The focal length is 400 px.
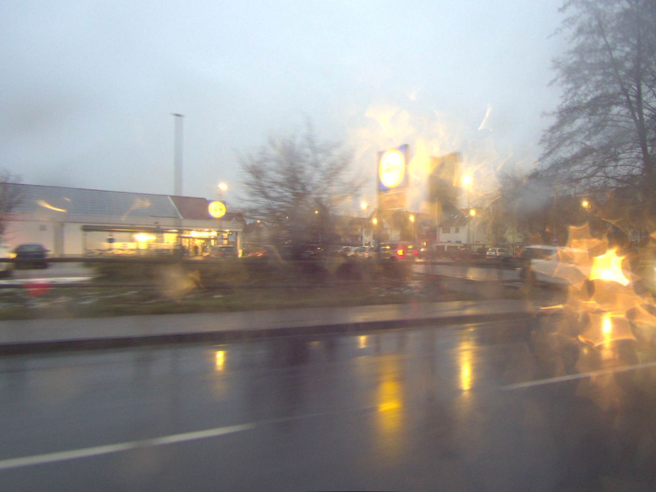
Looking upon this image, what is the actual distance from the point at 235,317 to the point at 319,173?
972 cm

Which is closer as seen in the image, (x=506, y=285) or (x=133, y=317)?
(x=133, y=317)

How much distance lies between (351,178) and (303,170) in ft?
7.05

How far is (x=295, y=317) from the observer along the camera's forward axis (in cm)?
846

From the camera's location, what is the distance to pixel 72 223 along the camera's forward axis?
40.0m

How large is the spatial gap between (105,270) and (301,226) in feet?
24.6

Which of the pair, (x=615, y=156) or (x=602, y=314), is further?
(x=615, y=156)

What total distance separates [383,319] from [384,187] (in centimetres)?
1249

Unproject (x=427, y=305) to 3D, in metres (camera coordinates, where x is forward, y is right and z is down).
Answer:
(9.96, 2.49, 1.44)

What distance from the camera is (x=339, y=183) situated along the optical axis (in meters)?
16.8

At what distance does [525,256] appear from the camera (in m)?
14.0

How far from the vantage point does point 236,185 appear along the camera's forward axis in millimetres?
17949

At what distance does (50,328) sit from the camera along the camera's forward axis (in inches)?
317

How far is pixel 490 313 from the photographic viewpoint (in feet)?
30.4

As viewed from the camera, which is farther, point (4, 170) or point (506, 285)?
point (4, 170)

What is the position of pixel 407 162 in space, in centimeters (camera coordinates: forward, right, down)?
(1889, 377, -379)

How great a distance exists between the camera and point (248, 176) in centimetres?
1602

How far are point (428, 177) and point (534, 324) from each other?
777 centimetres

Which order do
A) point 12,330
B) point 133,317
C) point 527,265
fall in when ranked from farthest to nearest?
point 527,265 > point 133,317 > point 12,330

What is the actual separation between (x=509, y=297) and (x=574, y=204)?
13.0 m

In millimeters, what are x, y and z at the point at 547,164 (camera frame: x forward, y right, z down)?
(23862, 13419, -4819)

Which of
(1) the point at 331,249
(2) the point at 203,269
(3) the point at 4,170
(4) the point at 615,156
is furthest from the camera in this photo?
(3) the point at 4,170

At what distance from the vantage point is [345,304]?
9989 mm
